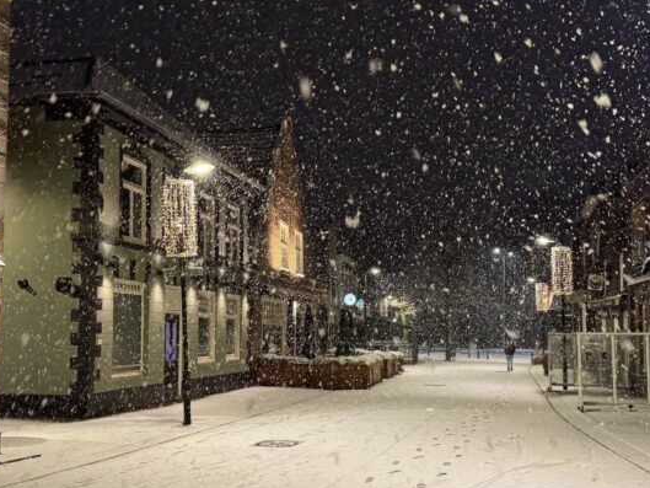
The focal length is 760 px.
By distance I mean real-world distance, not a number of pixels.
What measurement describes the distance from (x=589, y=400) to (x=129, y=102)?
15610 millimetres

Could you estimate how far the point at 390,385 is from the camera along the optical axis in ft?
98.4

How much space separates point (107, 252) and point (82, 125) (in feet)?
10.4

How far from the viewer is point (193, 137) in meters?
24.3

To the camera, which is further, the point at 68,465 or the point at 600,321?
the point at 600,321

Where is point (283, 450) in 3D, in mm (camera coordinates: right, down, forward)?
(-698, 3438, 12579)

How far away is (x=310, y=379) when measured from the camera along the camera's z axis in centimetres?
2857

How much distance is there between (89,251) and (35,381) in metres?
3.42

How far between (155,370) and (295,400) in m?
4.41

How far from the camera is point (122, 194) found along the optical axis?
66.2 ft

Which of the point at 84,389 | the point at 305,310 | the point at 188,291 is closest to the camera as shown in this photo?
the point at 84,389

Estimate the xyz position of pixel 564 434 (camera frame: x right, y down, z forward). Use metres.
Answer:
(4.73, 3.77, 15.02)

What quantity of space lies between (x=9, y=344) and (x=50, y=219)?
325 cm

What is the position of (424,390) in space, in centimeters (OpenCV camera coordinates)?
(352, 518, 2687)

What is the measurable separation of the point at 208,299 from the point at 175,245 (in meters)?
8.04

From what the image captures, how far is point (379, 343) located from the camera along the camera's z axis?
60683 millimetres

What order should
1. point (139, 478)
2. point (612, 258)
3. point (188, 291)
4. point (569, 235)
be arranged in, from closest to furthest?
point (139, 478)
point (188, 291)
point (612, 258)
point (569, 235)

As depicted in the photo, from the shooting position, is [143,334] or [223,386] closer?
[143,334]

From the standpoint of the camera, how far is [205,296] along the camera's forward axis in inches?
1024

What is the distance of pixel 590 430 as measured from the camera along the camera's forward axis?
15.6 metres

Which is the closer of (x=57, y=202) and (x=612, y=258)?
(x=57, y=202)

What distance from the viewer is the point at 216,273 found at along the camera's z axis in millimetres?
26609

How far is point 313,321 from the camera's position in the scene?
39.3 meters
